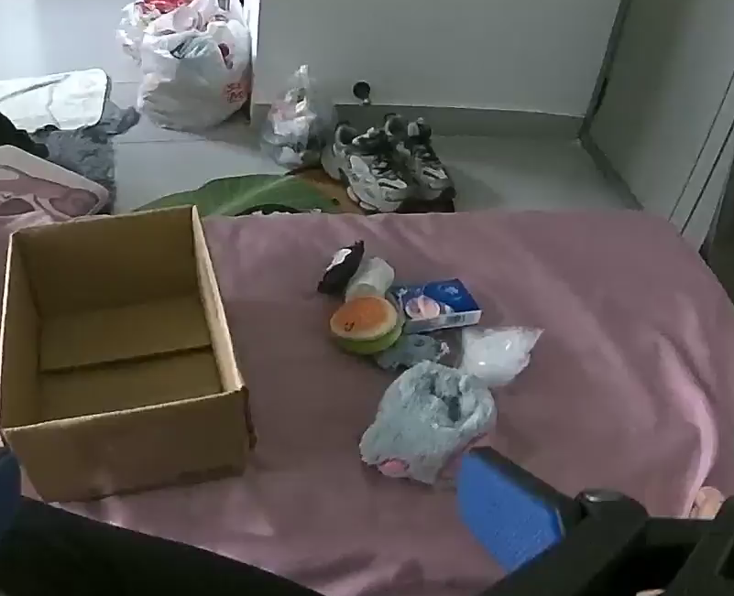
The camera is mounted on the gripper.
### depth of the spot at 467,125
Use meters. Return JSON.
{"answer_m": 1.64}

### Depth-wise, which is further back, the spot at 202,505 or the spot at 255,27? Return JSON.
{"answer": "spot at 255,27"}

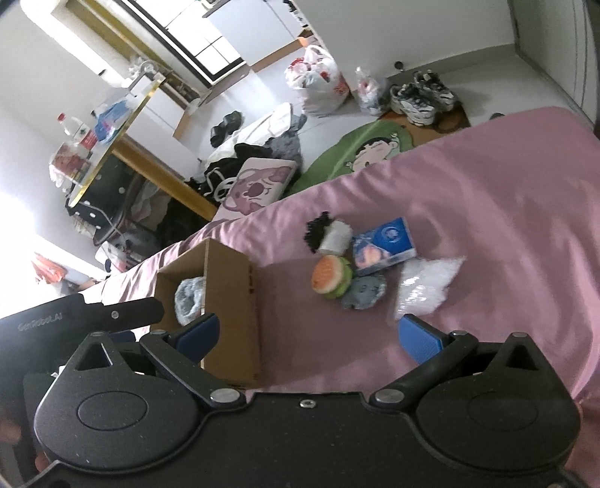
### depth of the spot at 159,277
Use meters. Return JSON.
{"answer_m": 0.40}

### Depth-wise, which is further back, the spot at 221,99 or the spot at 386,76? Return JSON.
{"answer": "spot at 221,99"}

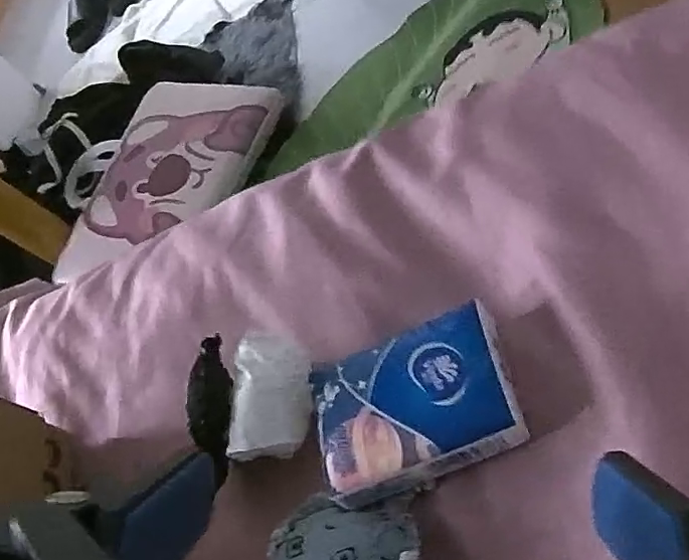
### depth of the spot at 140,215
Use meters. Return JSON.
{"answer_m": 1.02}

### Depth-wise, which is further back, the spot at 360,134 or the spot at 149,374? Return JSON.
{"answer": "spot at 360,134"}

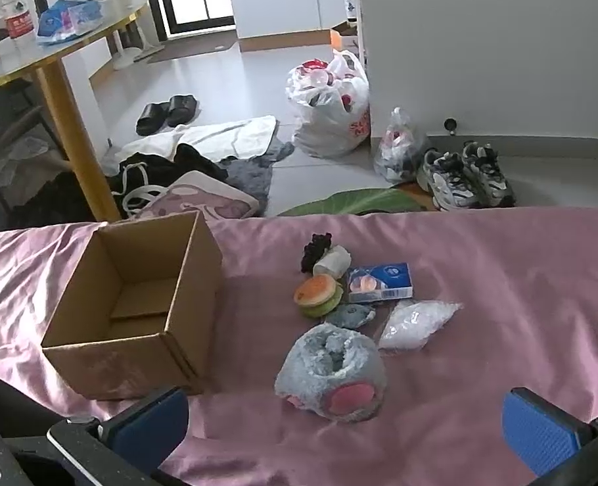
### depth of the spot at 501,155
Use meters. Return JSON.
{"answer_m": 1.45}

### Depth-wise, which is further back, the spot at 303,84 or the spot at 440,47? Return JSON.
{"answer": "spot at 303,84"}

